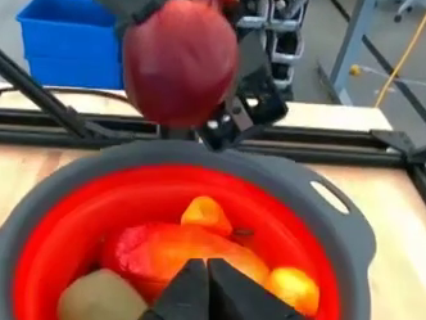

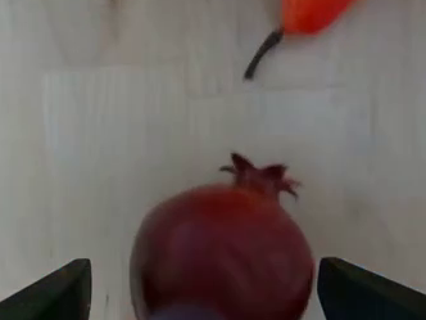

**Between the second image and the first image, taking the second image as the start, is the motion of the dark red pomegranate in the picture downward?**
No

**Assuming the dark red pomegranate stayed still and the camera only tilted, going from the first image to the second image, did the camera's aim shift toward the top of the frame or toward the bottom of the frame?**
Toward the top of the frame

